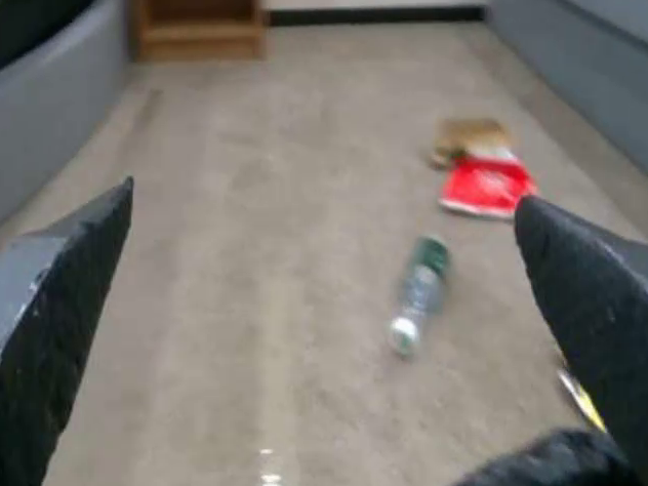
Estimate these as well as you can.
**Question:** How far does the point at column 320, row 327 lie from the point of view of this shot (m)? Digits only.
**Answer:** 0.714

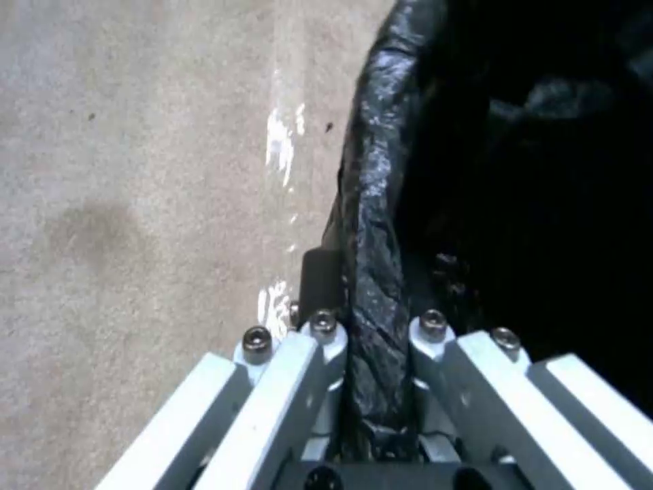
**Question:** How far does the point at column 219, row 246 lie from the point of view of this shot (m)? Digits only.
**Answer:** 0.353

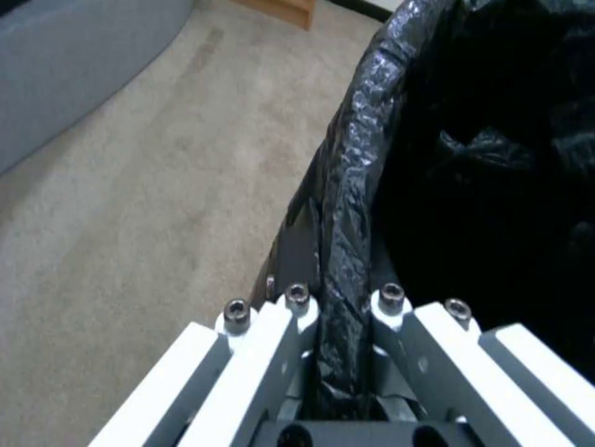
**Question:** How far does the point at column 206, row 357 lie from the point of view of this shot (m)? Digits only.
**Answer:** 0.077

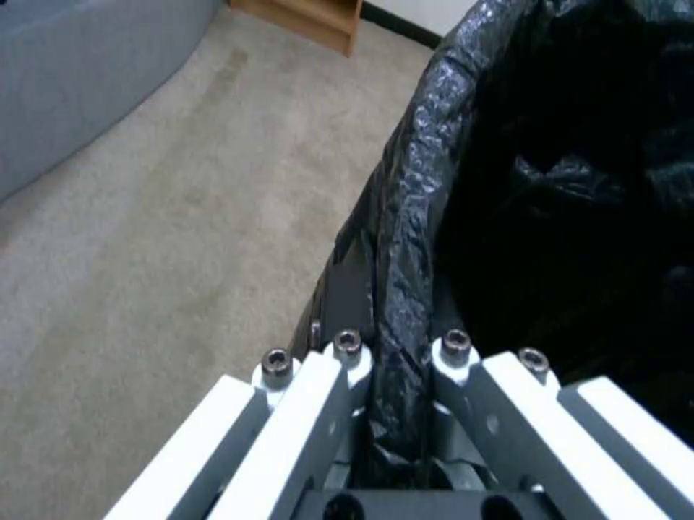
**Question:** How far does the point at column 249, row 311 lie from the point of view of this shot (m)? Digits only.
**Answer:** 0.548

